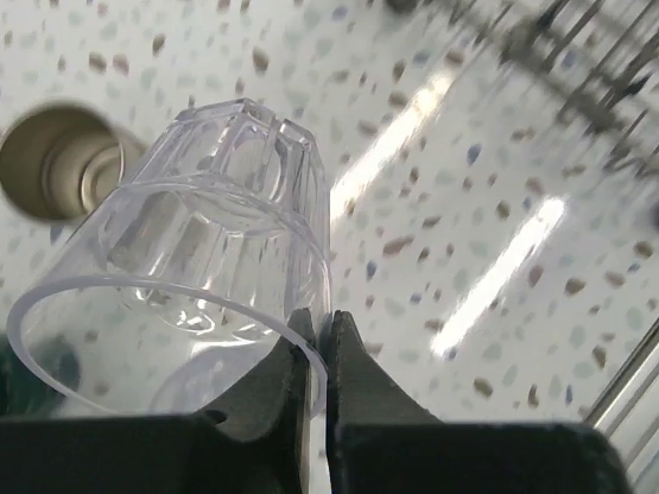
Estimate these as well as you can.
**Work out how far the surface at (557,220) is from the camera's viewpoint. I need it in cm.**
42.9 cm.

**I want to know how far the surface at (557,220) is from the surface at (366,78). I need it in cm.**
22.8 cm.

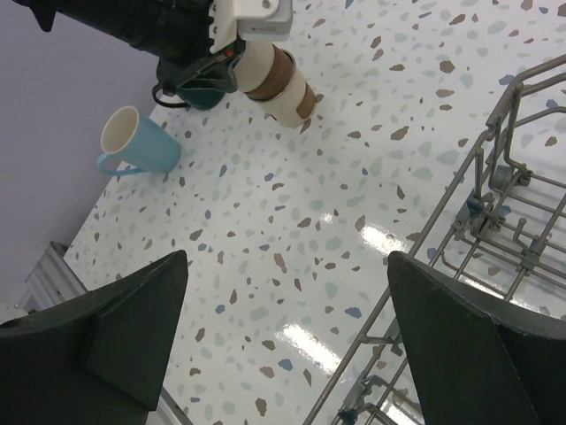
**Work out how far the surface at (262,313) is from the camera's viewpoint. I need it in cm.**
44.3 cm.

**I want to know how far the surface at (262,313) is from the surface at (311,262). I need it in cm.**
9.2 cm.

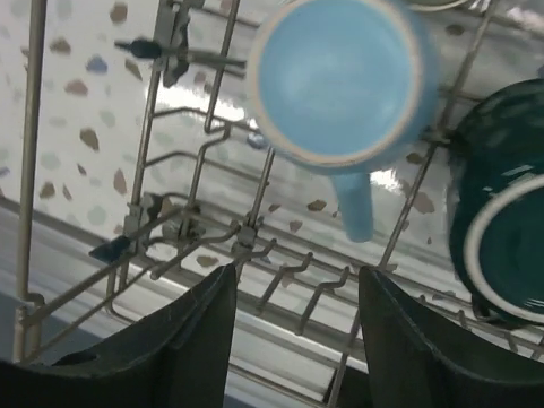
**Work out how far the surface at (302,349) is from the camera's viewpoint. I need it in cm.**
35.5 cm.

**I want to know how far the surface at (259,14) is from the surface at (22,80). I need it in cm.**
20.2 cm.

